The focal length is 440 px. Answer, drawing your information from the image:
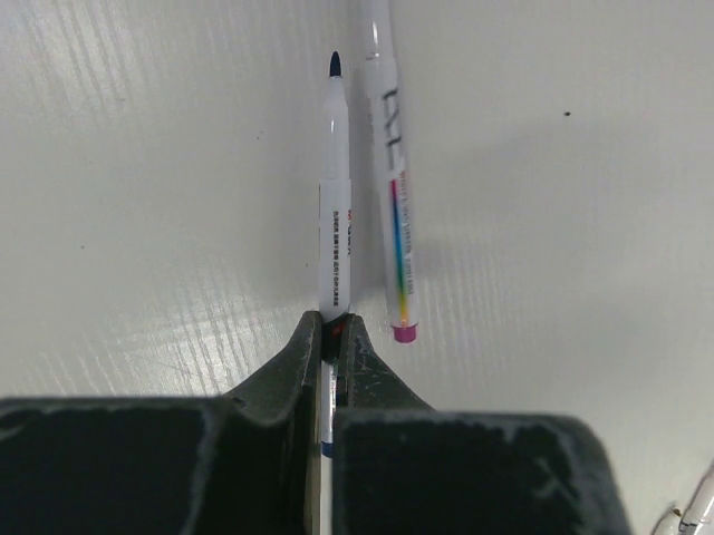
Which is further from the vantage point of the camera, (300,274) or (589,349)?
(589,349)

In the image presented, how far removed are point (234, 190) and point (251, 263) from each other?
27 millimetres

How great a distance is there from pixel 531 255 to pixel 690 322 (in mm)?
87

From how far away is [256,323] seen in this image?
0.548ft

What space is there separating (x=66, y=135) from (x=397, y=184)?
0.359 feet

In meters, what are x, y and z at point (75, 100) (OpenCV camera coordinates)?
(-0.088, -0.053, 0.136)

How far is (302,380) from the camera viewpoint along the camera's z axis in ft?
0.313

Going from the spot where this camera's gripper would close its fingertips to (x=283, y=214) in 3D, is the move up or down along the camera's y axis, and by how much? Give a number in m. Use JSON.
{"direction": "up", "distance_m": 0.039}

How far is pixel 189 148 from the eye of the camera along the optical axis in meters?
0.144

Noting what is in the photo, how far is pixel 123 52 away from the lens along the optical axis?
0.133 metres

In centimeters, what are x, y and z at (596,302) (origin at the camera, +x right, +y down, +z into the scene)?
(10.1, 1.4, 18.3)

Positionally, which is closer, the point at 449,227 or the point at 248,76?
the point at 248,76

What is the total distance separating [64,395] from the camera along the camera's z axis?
166 mm

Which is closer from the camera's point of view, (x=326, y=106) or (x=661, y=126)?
(x=326, y=106)

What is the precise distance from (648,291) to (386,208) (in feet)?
0.397

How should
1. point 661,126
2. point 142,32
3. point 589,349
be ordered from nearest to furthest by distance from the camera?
point 142,32 → point 661,126 → point 589,349

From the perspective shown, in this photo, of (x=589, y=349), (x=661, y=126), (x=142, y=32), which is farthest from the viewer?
(x=589, y=349)

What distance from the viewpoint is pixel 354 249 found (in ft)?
0.532

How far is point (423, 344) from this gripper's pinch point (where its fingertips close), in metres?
0.041

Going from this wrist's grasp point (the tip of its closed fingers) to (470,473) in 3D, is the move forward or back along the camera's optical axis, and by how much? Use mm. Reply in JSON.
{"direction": "back", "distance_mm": 118}

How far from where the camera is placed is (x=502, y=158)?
159 millimetres

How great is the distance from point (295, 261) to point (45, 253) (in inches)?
3.38

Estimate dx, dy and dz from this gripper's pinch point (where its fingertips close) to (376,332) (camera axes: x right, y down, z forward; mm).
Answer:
(7, 6, 24)

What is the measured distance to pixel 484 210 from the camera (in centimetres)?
16.4

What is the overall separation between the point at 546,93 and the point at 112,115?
0.146 metres

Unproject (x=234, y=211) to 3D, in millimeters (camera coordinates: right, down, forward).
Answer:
(-42, -21, 153)

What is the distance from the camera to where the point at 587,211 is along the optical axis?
169 millimetres
